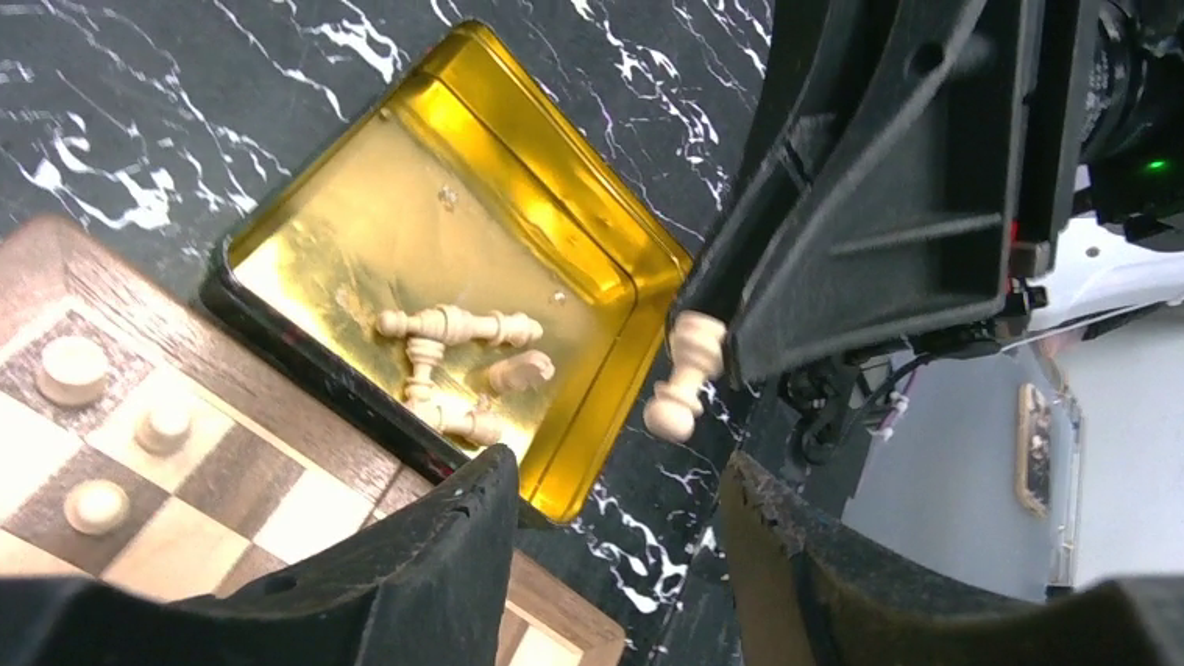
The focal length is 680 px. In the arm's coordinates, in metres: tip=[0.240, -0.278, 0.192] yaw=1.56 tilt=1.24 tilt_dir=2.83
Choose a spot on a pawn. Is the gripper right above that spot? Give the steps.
Pawn: pixel (674, 406)
Where the gripper would land: (362, 499)
Offset right in the image: about 0.010 m
Offset up in the image: about 0.012 m
Image right, in the arm's axes = (cos(yaw), sin(yaw)) = (cos(1.56), sin(1.56)) = (0.011, 1.000)
Image up, in the arm's axes = (-sin(yaw), cos(yaw)) = (-1.000, 0.011)
Move = offset right * image right + offset up * image up = 0.010 * (0.011, 1.000) + 0.012 * (-1.000, 0.011) = (-0.012, 0.010) m
Target = tip + move = (0.240, -0.278) + (-0.012, 0.010) = (0.228, -0.268) m
Distance to move = sqrt((-0.012)^2 + 0.010^2) = 0.016 m
Lined up (within 0.02 m)? 0.016 < 0.02, so yes
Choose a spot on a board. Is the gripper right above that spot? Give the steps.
Board: pixel (273, 482)
Where the gripper would land: (362, 499)
Offset right in the image: about -0.032 m
Offset up in the image: about 0.005 m
Image right, in the arm's axes = (cos(yaw), sin(yaw)) = (cos(1.56), sin(1.56)) = (0.011, 1.000)
Image up, in the arm's axes = (-sin(yaw), cos(yaw)) = (-1.000, 0.011)
Move = offset right * image right + offset up * image up = -0.032 * (0.011, 1.000) + 0.005 * (-1.000, 0.011) = (-0.005, -0.032) m
Target = tip + move = (0.240, -0.278) + (-0.005, -0.032) = (0.235, -0.310) m
Distance to move = sqrt((-0.005)^2 + (-0.032)^2) = 0.032 m
Lined up (within 0.02 m)? 0.032 >= 0.02, so no
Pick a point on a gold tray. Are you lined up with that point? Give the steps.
Gold tray: pixel (462, 209)
Where the gripper would land: (362, 499)
Offset right in the image: about 0.042 m
Offset up in the image: about 0.145 m
Image right, in the arm's axes = (cos(yaw), sin(yaw)) = (cos(1.56), sin(1.56)) = (0.011, 1.000)
Image up, in the arm's axes = (-sin(yaw), cos(yaw)) = (-1.000, 0.011)
Move = offset right * image right + offset up * image up = 0.042 * (0.011, 1.000) + 0.145 * (-1.000, 0.011) = (-0.145, 0.044) m
Target = tip + move = (0.240, -0.278) + (-0.145, 0.044) = (0.095, -0.234) m
Distance to move = sqrt((-0.145)^2 + 0.044^2) = 0.152 m
Lined up (within 0.02 m)? 0.152 >= 0.02, so no
